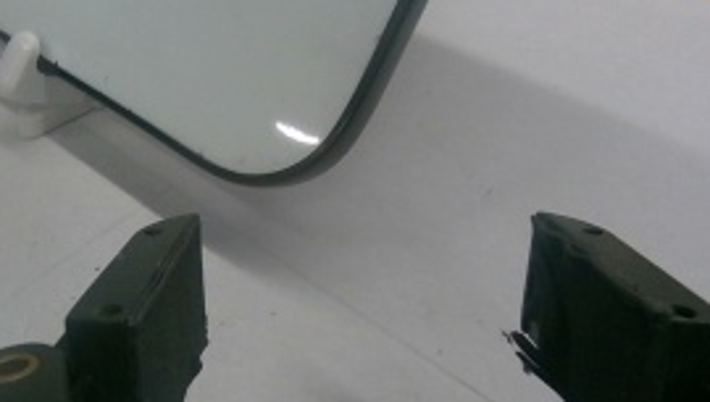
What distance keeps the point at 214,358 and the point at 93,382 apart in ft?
0.26

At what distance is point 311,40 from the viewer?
0.483 feet

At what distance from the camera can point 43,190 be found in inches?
7.01

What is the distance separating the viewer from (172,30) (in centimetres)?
16.4

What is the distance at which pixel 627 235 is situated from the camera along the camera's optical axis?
19.6cm

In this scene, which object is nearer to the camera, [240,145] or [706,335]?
[706,335]

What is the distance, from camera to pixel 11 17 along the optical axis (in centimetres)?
18.9

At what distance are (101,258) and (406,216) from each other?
0.10 metres

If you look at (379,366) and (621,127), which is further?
(621,127)

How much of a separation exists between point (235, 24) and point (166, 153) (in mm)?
61

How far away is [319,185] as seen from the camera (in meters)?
0.19

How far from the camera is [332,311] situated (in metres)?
0.16

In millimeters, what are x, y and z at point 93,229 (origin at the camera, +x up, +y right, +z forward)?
(-9, -80, 169)

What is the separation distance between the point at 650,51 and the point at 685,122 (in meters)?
0.06

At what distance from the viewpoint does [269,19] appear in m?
0.15

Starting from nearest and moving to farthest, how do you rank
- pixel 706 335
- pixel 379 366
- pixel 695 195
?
pixel 706 335 < pixel 379 366 < pixel 695 195

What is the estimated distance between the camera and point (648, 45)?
0.29m

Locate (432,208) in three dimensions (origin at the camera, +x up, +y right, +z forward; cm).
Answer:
(-0.3, 2.5, 19.2)

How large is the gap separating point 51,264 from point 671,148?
229 mm

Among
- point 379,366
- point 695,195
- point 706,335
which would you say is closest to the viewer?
point 706,335

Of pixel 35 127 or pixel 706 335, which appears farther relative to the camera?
pixel 35 127

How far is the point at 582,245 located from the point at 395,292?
82mm

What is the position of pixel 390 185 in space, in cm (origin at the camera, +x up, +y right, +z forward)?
(0.5, 1.2, 19.8)
